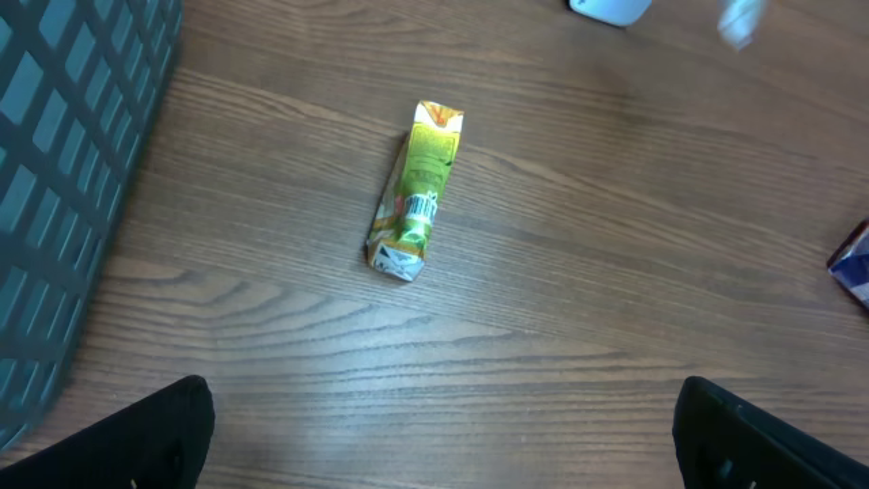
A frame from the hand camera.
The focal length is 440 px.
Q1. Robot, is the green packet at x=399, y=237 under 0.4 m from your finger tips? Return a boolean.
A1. True

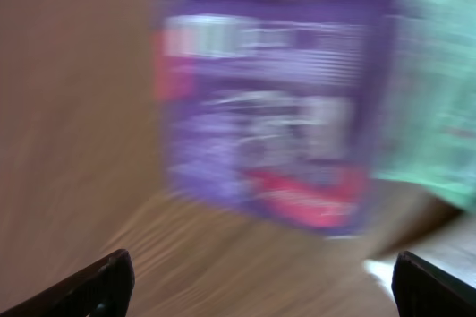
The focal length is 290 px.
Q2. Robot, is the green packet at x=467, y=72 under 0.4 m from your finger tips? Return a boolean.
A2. True

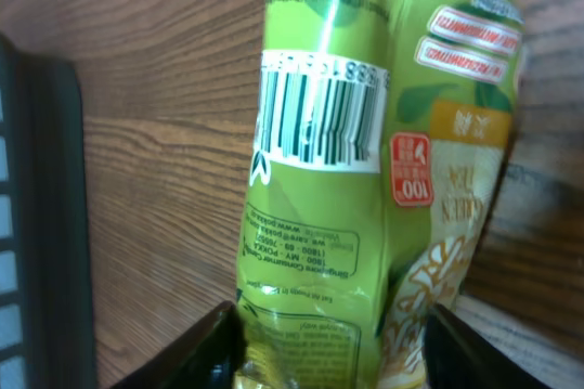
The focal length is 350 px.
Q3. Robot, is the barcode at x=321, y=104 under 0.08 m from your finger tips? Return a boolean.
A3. True

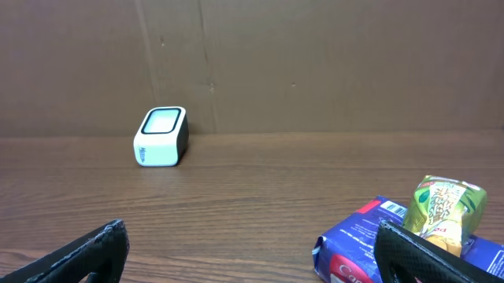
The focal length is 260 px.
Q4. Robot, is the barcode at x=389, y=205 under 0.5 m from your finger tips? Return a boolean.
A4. True

